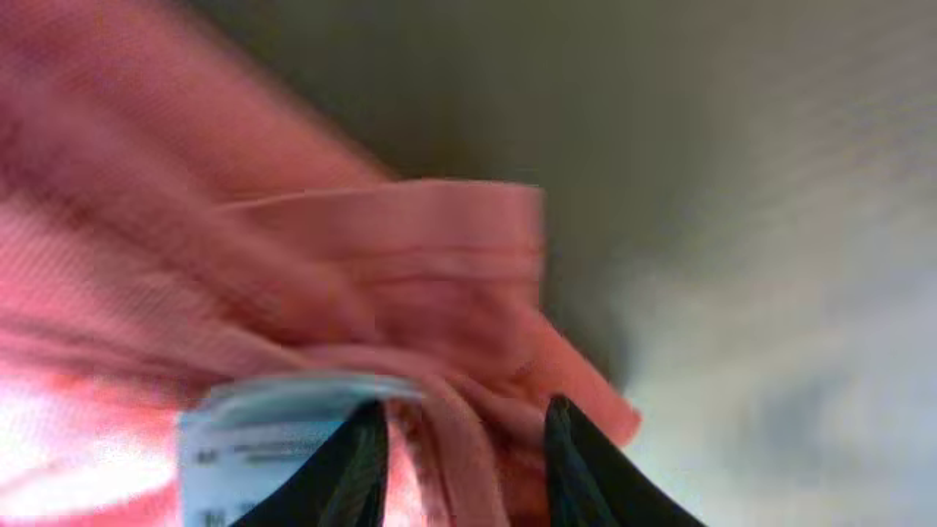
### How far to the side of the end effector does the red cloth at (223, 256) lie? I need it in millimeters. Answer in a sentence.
For the fingers to line up with the red cloth at (223, 256), the hand should shift 55 mm left.

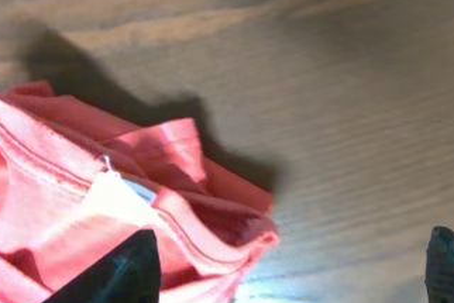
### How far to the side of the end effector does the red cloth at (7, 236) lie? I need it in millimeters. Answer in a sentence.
For the fingers to line up with the red cloth at (7, 236), the hand should shift 141 mm left.

